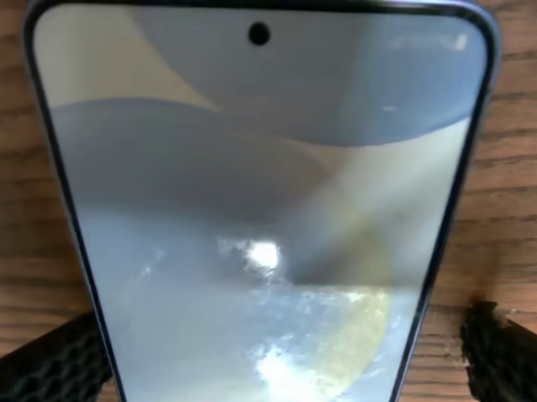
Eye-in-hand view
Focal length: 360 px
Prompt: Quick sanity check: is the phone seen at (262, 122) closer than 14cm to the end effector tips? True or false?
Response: true

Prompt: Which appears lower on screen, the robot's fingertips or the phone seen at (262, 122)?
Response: the robot's fingertips

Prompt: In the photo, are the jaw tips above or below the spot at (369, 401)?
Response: above

